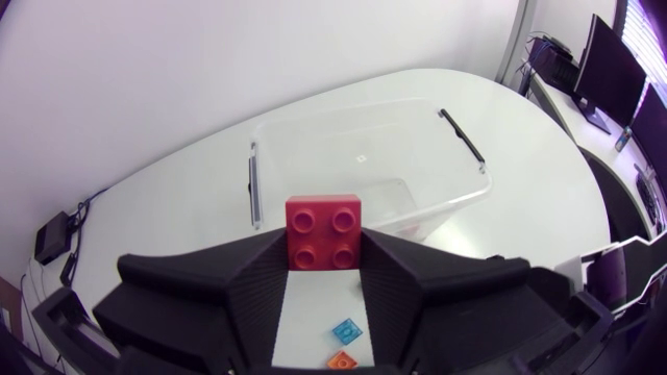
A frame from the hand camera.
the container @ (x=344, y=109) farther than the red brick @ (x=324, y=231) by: 22.8cm
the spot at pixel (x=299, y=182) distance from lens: 40.2cm
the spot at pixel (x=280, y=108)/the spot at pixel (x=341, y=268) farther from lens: the spot at pixel (x=280, y=108)
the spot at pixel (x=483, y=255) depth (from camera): 34.2cm
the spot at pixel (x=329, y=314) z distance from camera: 31.1cm
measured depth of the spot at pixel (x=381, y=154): 40.2cm
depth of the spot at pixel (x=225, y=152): 53.3cm
